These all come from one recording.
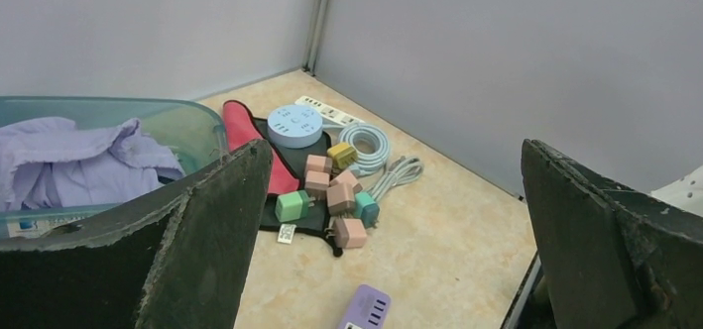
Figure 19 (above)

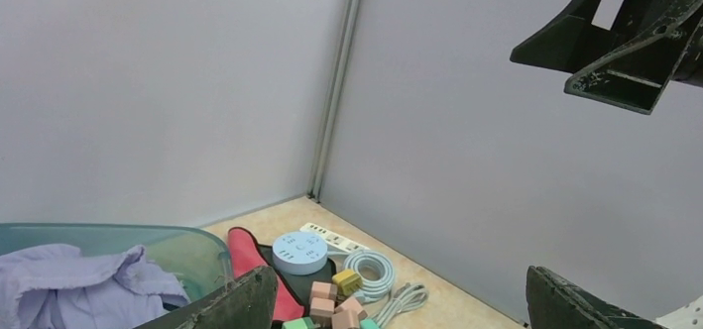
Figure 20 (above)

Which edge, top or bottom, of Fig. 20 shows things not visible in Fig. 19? Top
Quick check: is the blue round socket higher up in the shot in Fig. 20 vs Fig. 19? No
